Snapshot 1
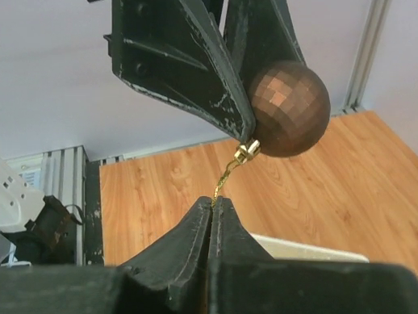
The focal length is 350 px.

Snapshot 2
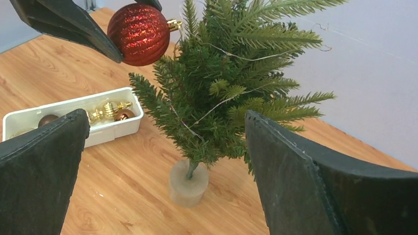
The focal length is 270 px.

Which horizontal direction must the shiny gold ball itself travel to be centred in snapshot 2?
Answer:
right
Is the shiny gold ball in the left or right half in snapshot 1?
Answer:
right
